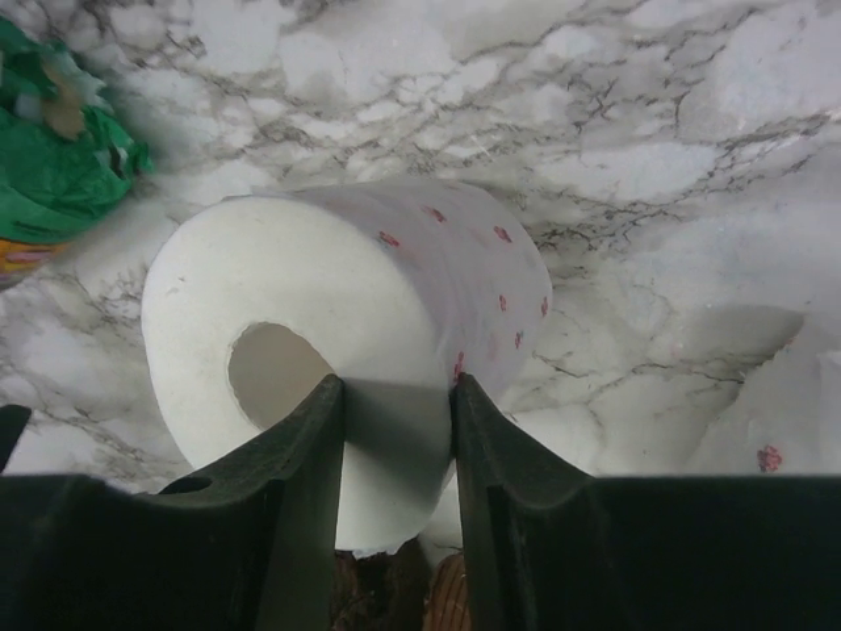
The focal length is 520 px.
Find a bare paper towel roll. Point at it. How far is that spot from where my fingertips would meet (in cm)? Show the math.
Where the fingertips would meet: pixel (402, 386), depth ≈ 14.9 cm
Bare paper towel roll: pixel (398, 285), depth ≈ 12.5 cm
Ahead = object depth - fingertip depth = 12.5 - 14.9 = -2.4 cm
Right of the fingertips ≈ 0.0 cm
Down from the fingertips ≈ -2.7 cm
Total distance = sqrt(ahead^2 + right^2 + down^2) = sqrt((-2.4)^2 + 0.0^2 + (-2.7)^2) = 3.6 cm
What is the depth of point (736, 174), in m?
0.221
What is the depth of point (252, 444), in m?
0.094
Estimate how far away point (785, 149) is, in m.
0.213
